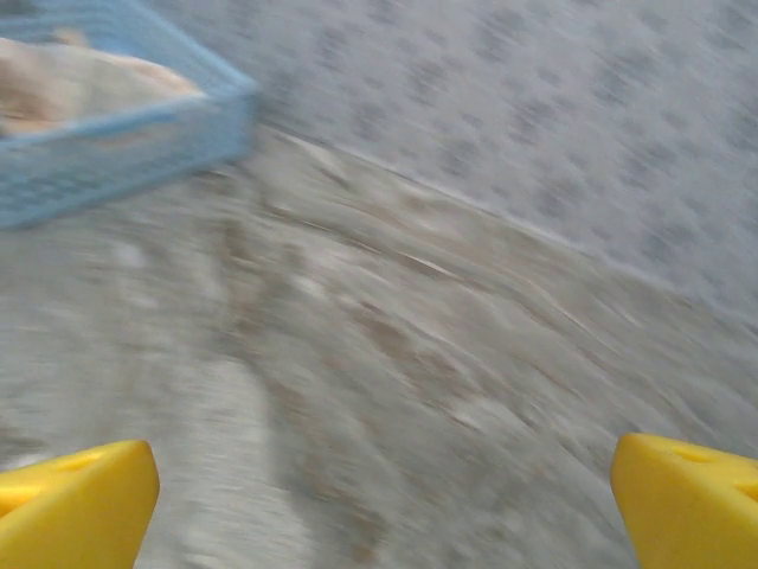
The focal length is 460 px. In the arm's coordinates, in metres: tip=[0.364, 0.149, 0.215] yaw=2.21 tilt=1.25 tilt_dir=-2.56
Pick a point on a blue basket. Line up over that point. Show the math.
Blue basket: at (85, 162)
Spot straight below the gripper: below the image
Offset right in the image ~ -0.232 m
Offset up in the image ~ 0.313 m
Image right, in the arm's axes = (cos(yaw), sin(yaw)) = (cos(2.21), sin(2.21)) = (-0.597, 0.803)
Image up, in the arm's axes = (-sin(yaw), cos(yaw)) = (-0.803, -0.597)
Move = offset right * image right + offset up * image up = -0.232 * (-0.597, 0.803) + 0.313 * (-0.803, -0.597) = (-0.113, -0.373) m
Target = tip + move = (0.364, 0.149) + (-0.113, -0.373) = (0.251, -0.224) m
Distance to move = sqrt((-0.113)**2 + (-0.373)**2) = 0.390 m
Already lined up (within 0.02 m)? 0.390 >= 0.02, so no
